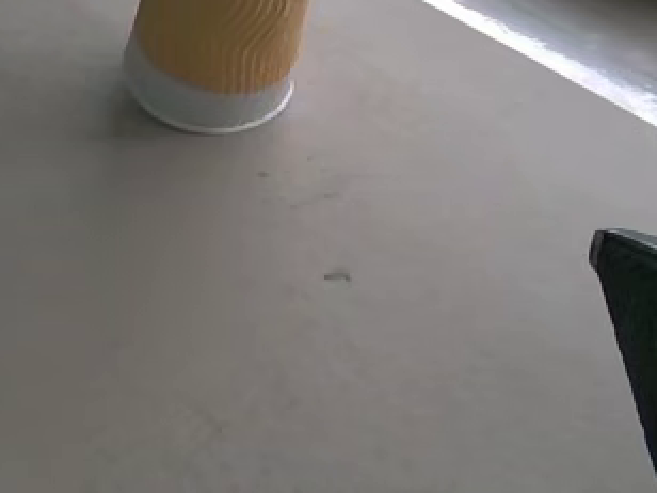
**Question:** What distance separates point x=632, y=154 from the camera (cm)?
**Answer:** The camera is 34.2 cm from point x=632, y=154.

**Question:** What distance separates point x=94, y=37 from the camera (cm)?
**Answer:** The camera is 35.0 cm from point x=94, y=37.

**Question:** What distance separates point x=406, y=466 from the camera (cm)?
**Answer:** The camera is 22.4 cm from point x=406, y=466.

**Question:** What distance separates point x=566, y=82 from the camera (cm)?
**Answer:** The camera is 37.8 cm from point x=566, y=82.

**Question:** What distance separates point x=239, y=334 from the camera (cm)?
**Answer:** The camera is 24.7 cm from point x=239, y=334.

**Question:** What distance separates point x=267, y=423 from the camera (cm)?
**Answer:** The camera is 22.6 cm from point x=267, y=423.

